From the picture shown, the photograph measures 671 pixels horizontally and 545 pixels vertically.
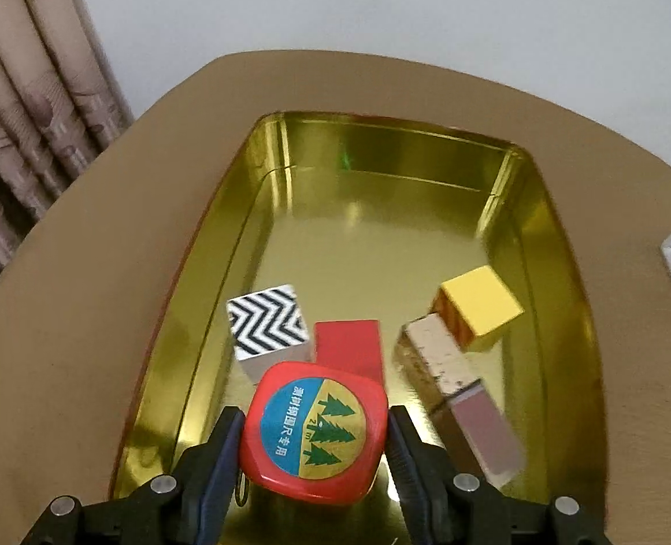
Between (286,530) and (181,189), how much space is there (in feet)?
0.80

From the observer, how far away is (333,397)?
0.341ft

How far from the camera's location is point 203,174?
0.867ft

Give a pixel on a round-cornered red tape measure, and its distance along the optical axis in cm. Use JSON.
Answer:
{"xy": [314, 434], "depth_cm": 9.6}

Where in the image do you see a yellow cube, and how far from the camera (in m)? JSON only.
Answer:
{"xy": [481, 298], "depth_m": 0.155}

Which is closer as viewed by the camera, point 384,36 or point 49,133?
point 384,36

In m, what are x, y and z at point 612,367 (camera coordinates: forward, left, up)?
(0.155, -0.162, -0.047)

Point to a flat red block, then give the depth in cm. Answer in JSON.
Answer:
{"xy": [349, 345], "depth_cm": 15.5}

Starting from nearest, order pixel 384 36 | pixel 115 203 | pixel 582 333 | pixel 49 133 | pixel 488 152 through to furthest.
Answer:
1. pixel 582 333
2. pixel 488 152
3. pixel 115 203
4. pixel 384 36
5. pixel 49 133

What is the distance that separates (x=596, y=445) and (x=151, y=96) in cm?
78.0

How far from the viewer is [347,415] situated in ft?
0.33

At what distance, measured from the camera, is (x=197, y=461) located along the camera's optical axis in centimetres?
7.6

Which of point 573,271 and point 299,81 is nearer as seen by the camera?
point 573,271

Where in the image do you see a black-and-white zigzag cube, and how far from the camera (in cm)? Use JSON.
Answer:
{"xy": [267, 320], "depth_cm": 14.7}

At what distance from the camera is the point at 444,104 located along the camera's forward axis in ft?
1.06

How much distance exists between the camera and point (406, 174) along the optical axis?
0.24 m

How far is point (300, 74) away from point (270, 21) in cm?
14.1

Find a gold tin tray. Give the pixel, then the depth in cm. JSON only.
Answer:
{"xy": [566, 301], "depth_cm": 14.9}

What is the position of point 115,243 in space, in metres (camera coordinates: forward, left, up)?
(0.226, 0.160, 0.027)

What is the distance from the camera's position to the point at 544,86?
1.202ft

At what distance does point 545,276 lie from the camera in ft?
0.57

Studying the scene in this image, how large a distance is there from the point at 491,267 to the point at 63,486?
27.8cm
